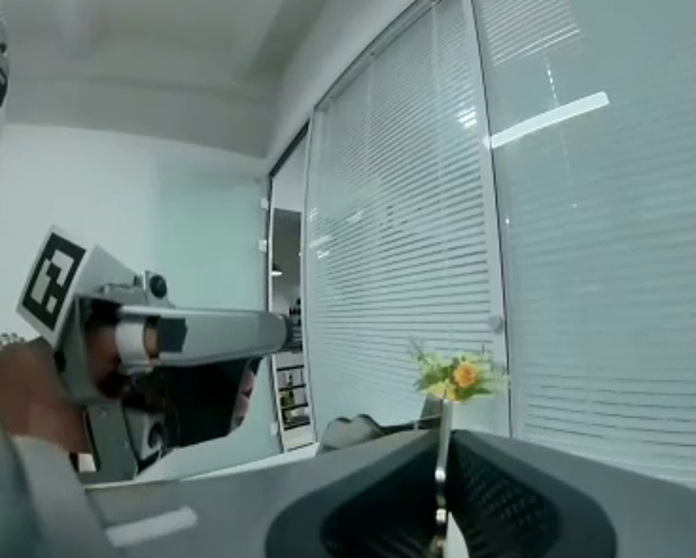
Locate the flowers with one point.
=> column 454, row 373
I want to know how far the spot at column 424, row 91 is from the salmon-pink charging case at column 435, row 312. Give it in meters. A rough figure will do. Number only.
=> not in this picture
